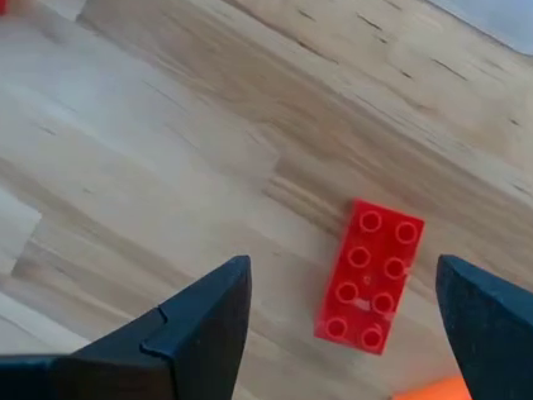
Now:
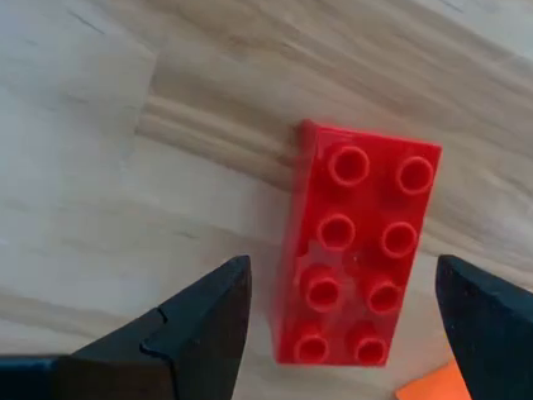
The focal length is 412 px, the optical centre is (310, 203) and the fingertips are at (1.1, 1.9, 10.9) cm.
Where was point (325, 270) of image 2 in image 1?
[349, 278]
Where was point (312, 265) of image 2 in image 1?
[342, 274]
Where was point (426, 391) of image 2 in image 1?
[414, 399]
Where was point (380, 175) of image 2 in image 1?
[387, 230]
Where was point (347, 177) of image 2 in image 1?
[368, 227]
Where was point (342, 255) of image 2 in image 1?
[361, 271]
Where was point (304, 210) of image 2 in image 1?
[343, 245]
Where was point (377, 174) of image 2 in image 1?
[386, 229]
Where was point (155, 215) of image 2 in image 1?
[260, 239]
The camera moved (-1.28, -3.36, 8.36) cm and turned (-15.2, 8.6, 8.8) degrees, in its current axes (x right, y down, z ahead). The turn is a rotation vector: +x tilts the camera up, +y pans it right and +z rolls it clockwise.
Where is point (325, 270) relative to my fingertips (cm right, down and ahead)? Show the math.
Same point in image 1: (349, 278)
Lens distortion: small
Without the rotation = (349, 278) rotated by (15.2, -8.6, -8.8) degrees = (289, 166)
Parallax in y = 166 - 270 = -104 px
Pixels from centre = 166 - 203 = -37 px
Depth = (focal length * move down - pixels from centre * move ahead) / parallax = (412 * (-3.36) - (-37) * 8.36) / (-104) = (-1384.32 - (-309.32)) / (-104) = -1075 / (-104) = 10.3 cm
Right of the camera = (x - centre x) * depth / focal length = (325 - 310) * 10.3 / 412 = 0.4 cm
Down from the camera = (y - centre y) * depth / focal length = (270 - 203) * 10.3 / 412 = 1.7 cm
From the fingertips = (right, down, depth) - fingertips = (0.4, 1.7, 10.3) - (1.1, 1.9, 10.9) = (-0.7, -0.2, -0.6) cm
Between the fingers? yes
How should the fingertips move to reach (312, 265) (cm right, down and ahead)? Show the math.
Same point in image 1: (342, 274)
Lens distortion: small
Without the rotation = (342, 274) rotated by (15.2, -8.6, -8.8) degrees = (282, 163)
Parallax in y = 163 - 265 = -102 px
Pixels from centre = 163 - 203 = -40 px
Depth = (focal length * move down - pixels from centre * move ahead) / parallax = (412 * (-3.36) - (-40) * 8.36) / (-102) = (-1384.32 - (-334.4)) / (-102) = -1049.92 / (-102) = 10.3 cm
Right of the camera = (x - centre x) * depth / focal length = (312 - 310) * 10.3 / 412 = 0.1 cm
Down from the camera = (y - centre y) * depth / focal length = (265 - 203) * 10.3 / 412 = 1.6 cm
From the fingertips = (right, down, depth) - fingertips = (0.1, 1.6, 10.3) - (1.1, 1.9, 10.9) = (-1.0, -0.3, -0.6) cm
Between the fingers? yes
